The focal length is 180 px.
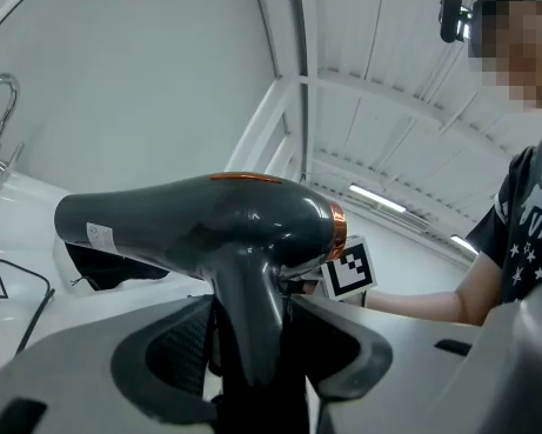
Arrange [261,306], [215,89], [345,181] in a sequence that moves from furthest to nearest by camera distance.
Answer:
[345,181], [215,89], [261,306]

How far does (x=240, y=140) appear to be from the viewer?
149.4 cm

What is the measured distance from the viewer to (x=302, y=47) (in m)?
1.339

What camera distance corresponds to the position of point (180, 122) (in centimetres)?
85.1

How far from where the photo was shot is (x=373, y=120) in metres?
1.990

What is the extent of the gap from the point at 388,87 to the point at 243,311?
7.627ft

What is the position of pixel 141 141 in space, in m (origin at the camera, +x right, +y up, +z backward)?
(-0.615, 0.363, -0.680)

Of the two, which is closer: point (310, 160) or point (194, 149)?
point (194, 149)

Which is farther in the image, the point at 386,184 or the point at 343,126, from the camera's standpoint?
the point at 386,184

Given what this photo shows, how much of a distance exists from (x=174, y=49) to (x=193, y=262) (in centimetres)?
104.3

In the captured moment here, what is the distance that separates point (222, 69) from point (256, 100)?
593mm

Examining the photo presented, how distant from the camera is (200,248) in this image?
0.330 ft

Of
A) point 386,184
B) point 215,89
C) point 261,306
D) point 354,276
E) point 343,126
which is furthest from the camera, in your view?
point 386,184

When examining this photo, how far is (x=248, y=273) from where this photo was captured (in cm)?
9.6

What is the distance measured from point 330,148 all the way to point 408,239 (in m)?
2.932

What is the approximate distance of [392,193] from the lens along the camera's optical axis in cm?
291.4

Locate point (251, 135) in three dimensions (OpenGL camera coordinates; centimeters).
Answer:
(-16.9, 73.1, -149.8)

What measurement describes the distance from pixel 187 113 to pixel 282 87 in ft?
3.919

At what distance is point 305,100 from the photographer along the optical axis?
2043mm

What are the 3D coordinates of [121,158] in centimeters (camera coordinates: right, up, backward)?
(-67.1, 26.6, -61.6)

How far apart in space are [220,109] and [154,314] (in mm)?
1354

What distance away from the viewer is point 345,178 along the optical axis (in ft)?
11.133

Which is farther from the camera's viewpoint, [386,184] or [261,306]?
[386,184]
